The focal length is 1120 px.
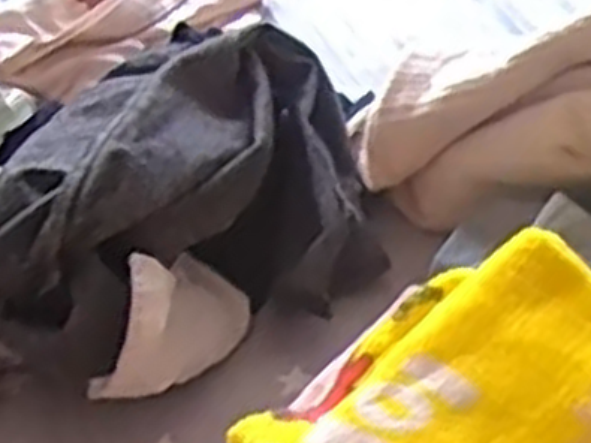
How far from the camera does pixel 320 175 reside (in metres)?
0.88

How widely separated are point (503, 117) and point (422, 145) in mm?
72

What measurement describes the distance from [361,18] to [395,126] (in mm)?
352

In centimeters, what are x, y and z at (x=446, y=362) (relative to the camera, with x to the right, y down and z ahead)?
(8.2, 7.6, 61.6)

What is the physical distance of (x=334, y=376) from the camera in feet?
2.28

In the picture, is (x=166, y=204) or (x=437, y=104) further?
(x=437, y=104)

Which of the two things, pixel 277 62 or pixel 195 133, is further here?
pixel 277 62

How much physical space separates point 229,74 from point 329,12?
36.0cm

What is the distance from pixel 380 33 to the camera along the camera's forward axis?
4.019ft

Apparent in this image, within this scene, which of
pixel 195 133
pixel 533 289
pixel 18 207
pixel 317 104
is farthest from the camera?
pixel 317 104

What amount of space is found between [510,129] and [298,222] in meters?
0.23

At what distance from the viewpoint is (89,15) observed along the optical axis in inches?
44.57

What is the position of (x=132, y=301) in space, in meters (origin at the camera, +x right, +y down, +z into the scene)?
(-0.107, 0.052, 0.754)

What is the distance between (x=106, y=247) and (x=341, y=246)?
0.633ft

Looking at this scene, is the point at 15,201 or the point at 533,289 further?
the point at 15,201

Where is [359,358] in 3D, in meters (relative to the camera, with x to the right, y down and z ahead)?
(0.039, 0.081, 0.675)

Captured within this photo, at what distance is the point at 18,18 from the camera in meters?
1.14

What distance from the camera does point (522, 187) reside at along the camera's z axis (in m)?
0.88

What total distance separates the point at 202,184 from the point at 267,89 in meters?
0.14

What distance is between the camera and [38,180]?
2.562 feet

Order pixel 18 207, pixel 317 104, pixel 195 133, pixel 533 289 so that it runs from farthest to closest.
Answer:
1. pixel 317 104
2. pixel 195 133
3. pixel 18 207
4. pixel 533 289

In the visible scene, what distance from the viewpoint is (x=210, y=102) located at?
0.87 m

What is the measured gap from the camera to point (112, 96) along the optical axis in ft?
3.00
